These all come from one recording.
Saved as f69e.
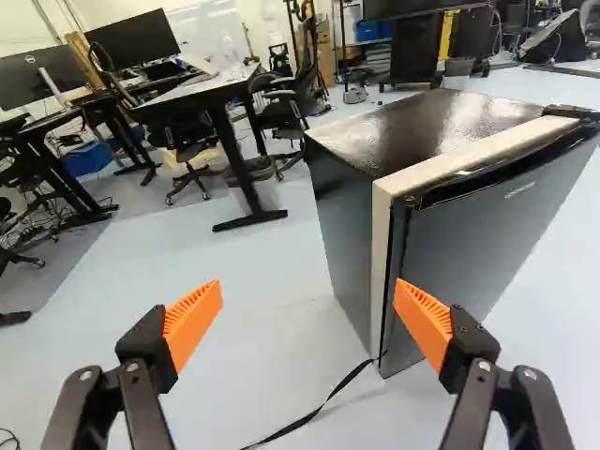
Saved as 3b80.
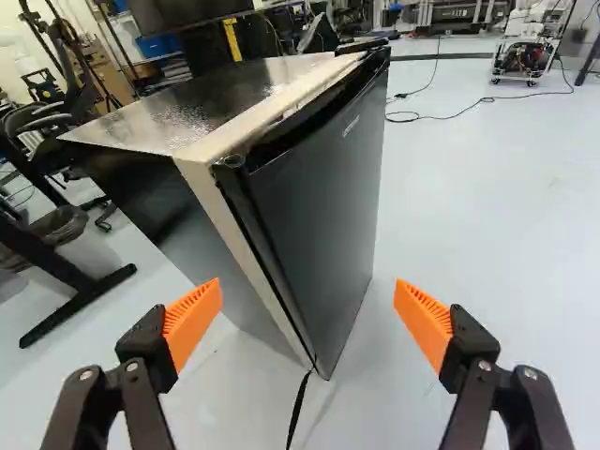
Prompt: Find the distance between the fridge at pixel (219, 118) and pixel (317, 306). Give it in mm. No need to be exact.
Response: 356 millimetres

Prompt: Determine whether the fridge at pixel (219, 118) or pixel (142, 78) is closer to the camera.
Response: the fridge at pixel (219, 118)

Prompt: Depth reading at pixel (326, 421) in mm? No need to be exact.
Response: 663 millimetres

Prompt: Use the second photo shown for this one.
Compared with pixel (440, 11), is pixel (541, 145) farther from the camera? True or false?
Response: false

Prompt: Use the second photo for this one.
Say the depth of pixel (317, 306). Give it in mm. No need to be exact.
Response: 446 millimetres

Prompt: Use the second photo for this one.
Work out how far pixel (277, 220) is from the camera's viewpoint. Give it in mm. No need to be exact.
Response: 253 millimetres

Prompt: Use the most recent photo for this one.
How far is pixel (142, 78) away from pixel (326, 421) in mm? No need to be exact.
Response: 5280 millimetres

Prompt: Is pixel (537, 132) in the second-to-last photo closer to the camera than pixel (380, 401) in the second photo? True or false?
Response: true

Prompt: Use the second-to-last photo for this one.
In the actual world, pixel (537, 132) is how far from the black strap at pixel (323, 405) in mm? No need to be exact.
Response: 955 millimetres

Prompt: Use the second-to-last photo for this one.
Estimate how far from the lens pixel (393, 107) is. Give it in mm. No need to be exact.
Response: 597 millimetres

